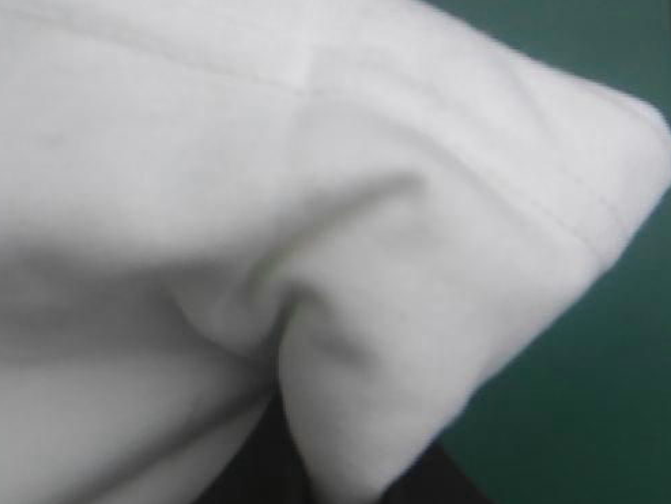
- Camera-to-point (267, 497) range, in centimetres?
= 8.0
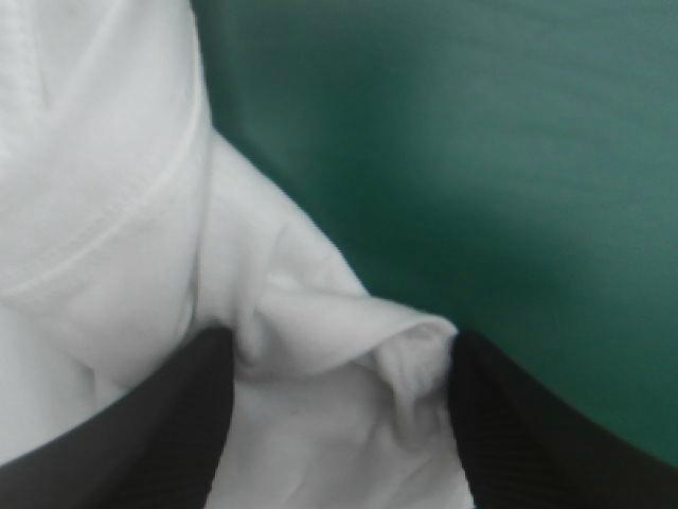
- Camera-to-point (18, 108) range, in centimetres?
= 9.4
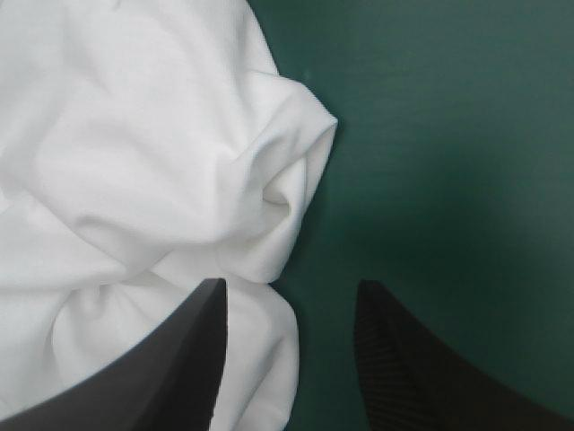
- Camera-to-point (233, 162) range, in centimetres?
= 16.9
